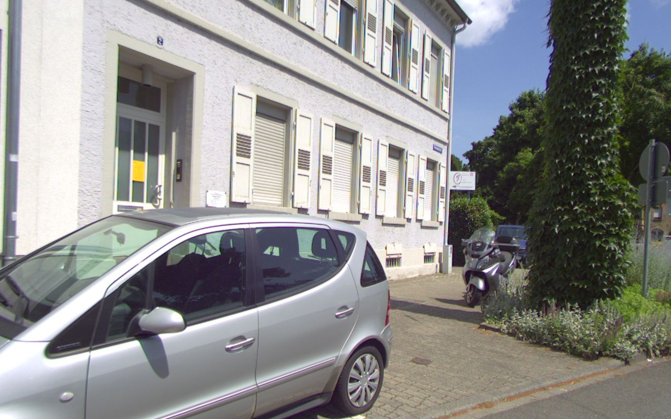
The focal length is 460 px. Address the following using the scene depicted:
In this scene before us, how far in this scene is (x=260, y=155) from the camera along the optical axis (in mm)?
8465

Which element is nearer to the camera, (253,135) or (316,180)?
(253,135)

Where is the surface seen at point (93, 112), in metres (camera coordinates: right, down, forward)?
(-3.06, -1.19, 5.59)

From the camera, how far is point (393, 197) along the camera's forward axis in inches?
513

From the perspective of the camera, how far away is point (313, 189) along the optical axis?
9.64 meters

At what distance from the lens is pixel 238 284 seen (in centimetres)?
447

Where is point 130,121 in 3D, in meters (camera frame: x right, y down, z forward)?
(-3.10, -1.28, 6.71)

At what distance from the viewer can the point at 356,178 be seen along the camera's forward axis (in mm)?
11113

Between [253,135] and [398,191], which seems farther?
[398,191]

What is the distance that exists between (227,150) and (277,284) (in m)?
4.03

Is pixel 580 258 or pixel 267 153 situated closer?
pixel 580 258

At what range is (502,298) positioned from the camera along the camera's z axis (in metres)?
8.15

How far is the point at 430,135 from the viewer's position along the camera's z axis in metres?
14.8

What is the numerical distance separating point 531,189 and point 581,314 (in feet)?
6.42

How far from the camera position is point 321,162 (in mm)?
9739

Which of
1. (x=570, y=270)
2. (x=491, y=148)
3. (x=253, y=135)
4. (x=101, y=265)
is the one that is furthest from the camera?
(x=491, y=148)

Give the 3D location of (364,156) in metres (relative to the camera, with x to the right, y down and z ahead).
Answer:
(0.68, -1.23, 11.30)

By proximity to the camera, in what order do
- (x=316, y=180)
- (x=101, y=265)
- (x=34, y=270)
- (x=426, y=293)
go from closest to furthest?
(x=101, y=265) → (x=34, y=270) → (x=316, y=180) → (x=426, y=293)

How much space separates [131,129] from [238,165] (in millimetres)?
1759

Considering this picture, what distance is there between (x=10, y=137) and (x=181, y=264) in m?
2.64

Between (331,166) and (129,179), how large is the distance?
14.9 ft

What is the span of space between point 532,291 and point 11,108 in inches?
287

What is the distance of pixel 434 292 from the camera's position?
1057 cm
